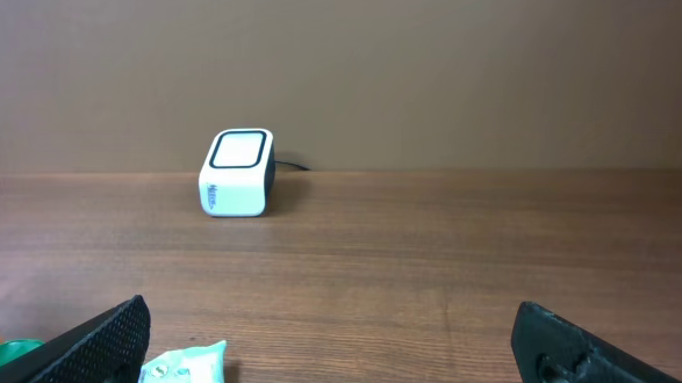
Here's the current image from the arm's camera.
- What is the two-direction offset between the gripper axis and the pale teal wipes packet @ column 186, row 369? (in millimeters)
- left 105 millimeters, down 165 millimeters
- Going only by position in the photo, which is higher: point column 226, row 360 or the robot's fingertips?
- the robot's fingertips
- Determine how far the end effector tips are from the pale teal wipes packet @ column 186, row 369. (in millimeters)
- 228 millimeters
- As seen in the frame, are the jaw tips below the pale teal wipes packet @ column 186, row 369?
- no
